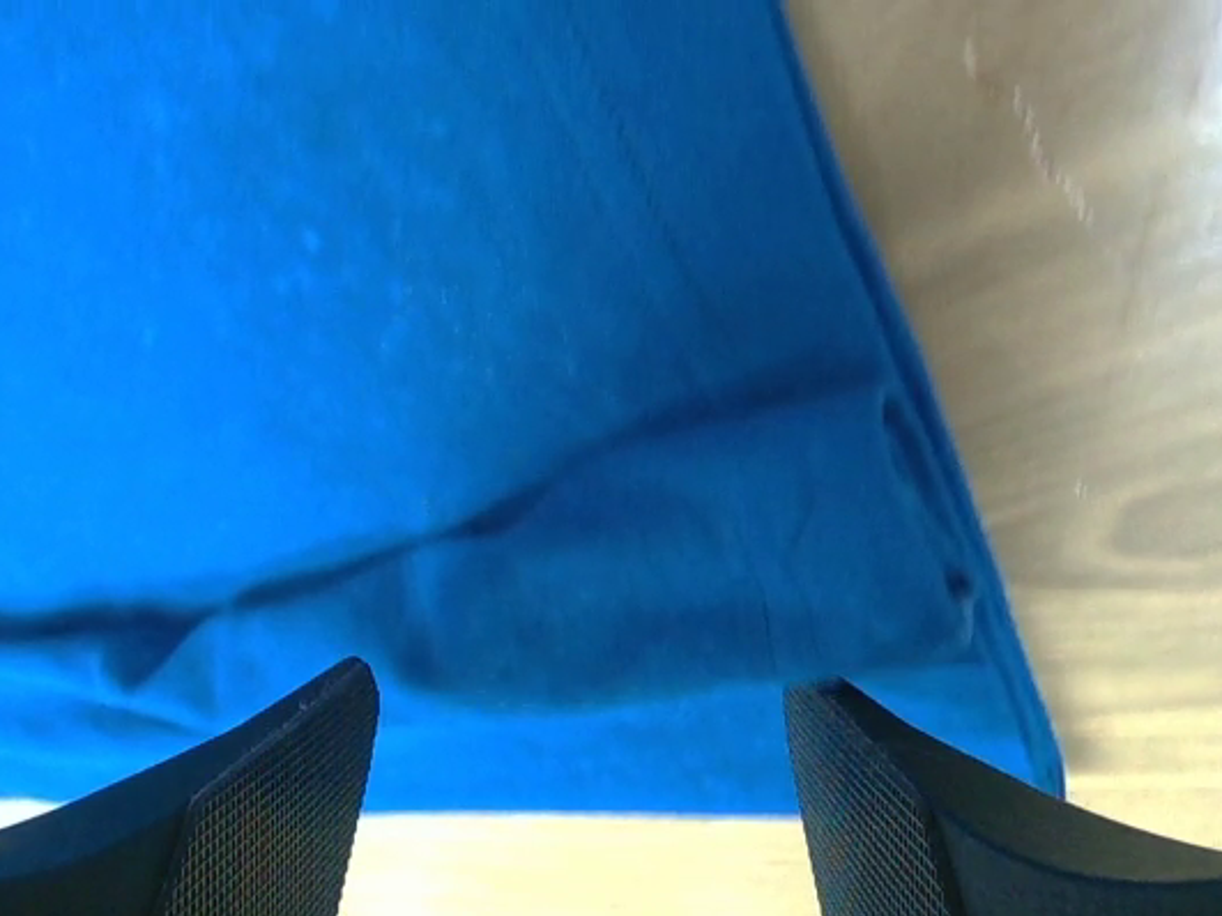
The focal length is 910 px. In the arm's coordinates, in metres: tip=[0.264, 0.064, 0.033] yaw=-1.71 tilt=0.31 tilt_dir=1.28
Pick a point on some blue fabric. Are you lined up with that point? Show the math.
Blue fabric: at (470, 355)
Where the gripper would land: (589, 639)
Error right in the picture ≈ -0.020 m
Error up in the picture ≈ 0.047 m
Picture right, in the arm's axes = (cos(yaw), sin(yaw)) = (cos(-1.71), sin(-1.71)) = (-0.139, -0.990)
Picture up, in the arm's axes = (-sin(yaw), cos(yaw)) = (0.990, -0.139)
Move = error right × picture right + error up × picture up = -0.020 × (-0.139, -0.990) + 0.047 × (0.990, -0.139) = (0.049, 0.013) m
Goal = tip + move = (0.264, 0.064) + (0.049, 0.013) = (0.313, 0.077) m
Length of the move = √(0.049² + 0.013²) = 0.051 m
Lined up (within 0.02 m)? 0.051 ≥ 0.02, so no
